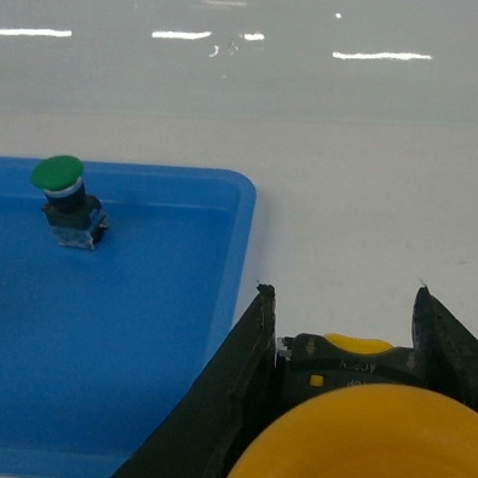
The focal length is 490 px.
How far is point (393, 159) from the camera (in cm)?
52.2
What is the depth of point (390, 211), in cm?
46.1
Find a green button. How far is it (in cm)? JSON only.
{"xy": [57, 172], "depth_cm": 37.1}
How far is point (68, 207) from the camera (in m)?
0.38
